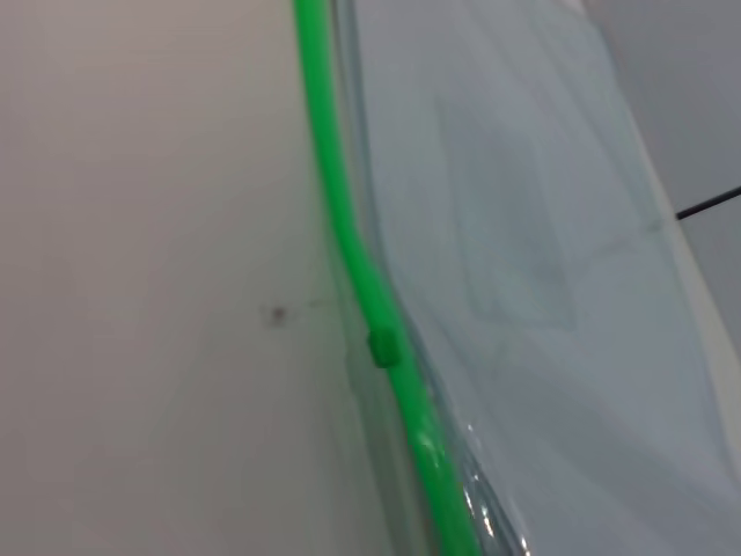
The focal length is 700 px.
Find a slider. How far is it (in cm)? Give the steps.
Location: (383, 348)
Opposite edges: (378, 329), (389, 367)
Span in pixels = √((389 - 378)² + (367 - 329)²) = 40 px
Physical span ≈ 1.3 cm
Depth = focal length · physical span / span in pixels = 700 · 1.3 / 40 = 22.8 cm
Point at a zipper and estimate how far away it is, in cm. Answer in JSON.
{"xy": [352, 254], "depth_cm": 23.0}
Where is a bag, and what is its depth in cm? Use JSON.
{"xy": [533, 231], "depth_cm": 30.4}
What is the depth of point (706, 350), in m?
0.37
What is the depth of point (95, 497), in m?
0.16
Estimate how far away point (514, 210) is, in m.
0.30
